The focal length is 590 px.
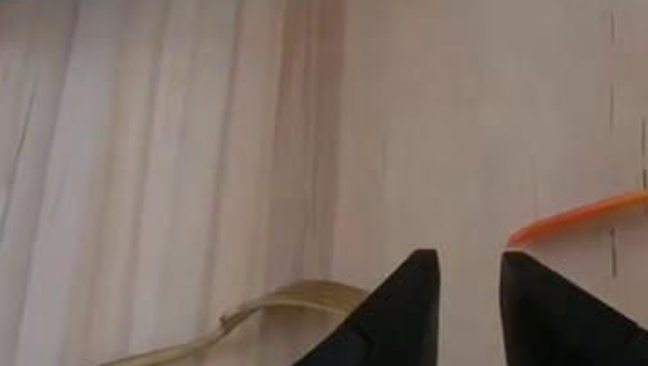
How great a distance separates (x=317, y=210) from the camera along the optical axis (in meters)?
0.21

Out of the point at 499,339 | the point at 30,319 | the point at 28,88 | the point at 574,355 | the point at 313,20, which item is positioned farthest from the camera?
the point at 28,88

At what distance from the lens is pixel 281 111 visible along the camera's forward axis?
0.758 ft

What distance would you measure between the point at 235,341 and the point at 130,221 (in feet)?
0.24

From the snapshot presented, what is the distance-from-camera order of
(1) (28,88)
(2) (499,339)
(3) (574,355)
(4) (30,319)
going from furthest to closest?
(1) (28,88) > (4) (30,319) > (2) (499,339) > (3) (574,355)

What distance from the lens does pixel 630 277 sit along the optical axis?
0.16m

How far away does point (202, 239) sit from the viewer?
0.23 m

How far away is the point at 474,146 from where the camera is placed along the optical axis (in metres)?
0.19

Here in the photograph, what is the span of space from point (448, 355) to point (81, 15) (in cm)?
23.9

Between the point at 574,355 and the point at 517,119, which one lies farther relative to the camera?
the point at 517,119

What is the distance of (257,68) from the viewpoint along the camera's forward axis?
0.24m

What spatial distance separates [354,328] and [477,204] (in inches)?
4.70

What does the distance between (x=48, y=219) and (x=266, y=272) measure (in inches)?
4.53

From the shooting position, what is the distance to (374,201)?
0.20 m

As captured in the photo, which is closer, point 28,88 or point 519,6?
point 519,6

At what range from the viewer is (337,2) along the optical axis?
0.763 feet

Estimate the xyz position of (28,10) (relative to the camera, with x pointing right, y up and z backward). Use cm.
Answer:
(-14.7, 8.8, -32.5)

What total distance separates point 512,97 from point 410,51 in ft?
0.14

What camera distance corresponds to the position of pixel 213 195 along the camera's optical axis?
0.23 m

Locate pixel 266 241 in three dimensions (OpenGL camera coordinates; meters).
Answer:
(-0.019, -0.021, -0.218)

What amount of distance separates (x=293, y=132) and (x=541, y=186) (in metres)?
0.10

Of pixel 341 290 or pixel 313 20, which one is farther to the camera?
pixel 313 20

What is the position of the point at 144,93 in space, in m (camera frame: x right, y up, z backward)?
(-0.075, 0.038, -0.268)
